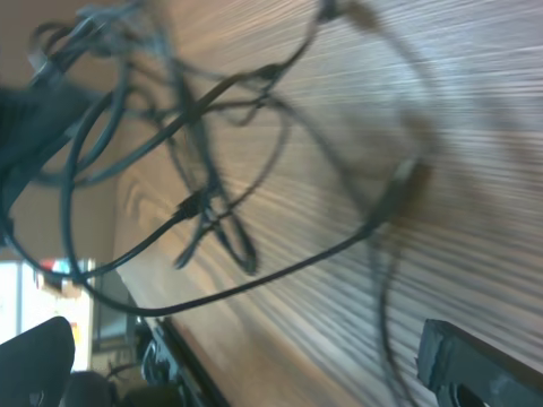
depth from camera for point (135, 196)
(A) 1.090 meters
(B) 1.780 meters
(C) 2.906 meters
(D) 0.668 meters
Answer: D
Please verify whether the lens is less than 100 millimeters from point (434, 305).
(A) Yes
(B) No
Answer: B
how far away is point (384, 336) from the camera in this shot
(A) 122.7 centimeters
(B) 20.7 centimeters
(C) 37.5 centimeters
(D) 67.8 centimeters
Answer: B
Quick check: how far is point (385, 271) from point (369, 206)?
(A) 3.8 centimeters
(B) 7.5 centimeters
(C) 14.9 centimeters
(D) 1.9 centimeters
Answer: A
